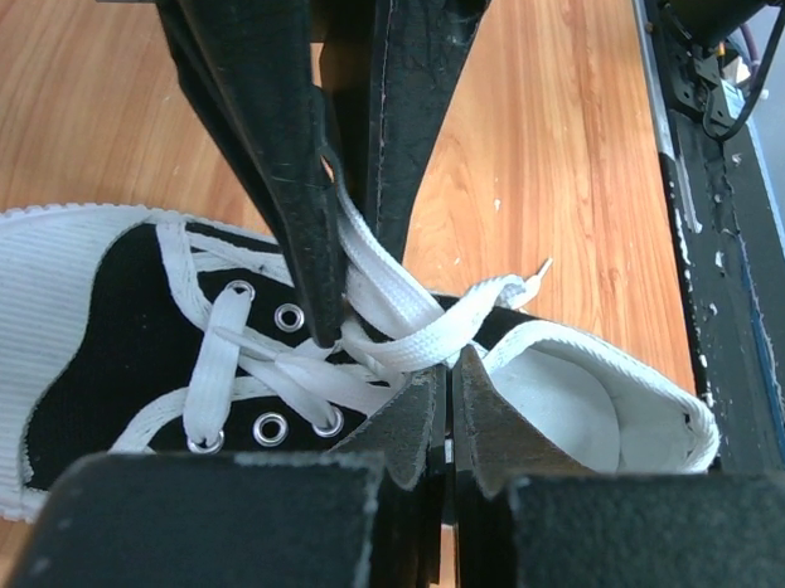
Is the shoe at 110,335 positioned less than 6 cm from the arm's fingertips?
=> nope
